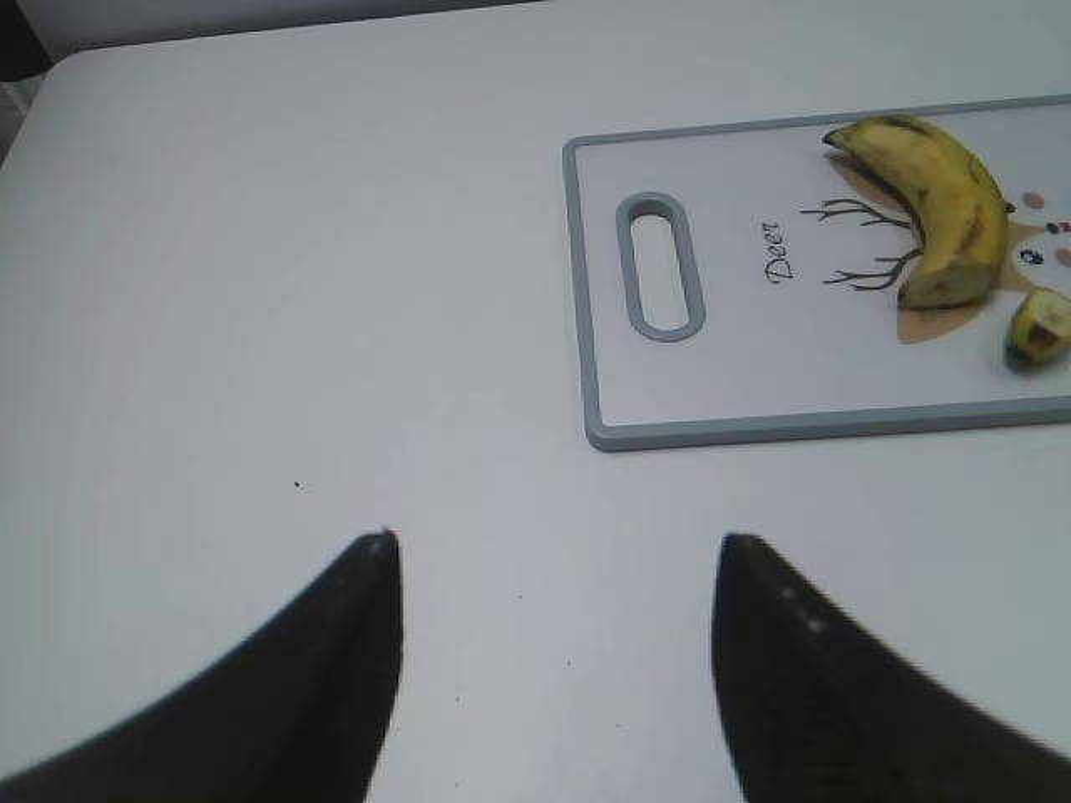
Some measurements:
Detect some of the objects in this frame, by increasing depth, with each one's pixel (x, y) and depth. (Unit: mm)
banana piece: [1040, 330], 370 mm
banana piece: [959, 208], 408 mm
gray cutting board: [773, 340], 409 mm

